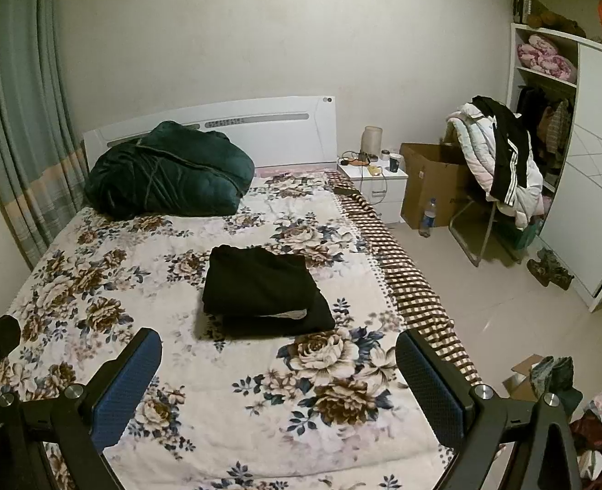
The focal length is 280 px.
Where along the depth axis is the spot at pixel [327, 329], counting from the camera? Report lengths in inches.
Roughly 30.4 inches from the viewpoint.
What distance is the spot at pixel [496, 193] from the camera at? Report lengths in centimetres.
Maybe 138.3 centimetres.
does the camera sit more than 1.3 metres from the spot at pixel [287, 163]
Yes
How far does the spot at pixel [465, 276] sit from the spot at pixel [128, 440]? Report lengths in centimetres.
Roughly 193.9 centimetres in a straight line.
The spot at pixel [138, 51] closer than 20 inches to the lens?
No
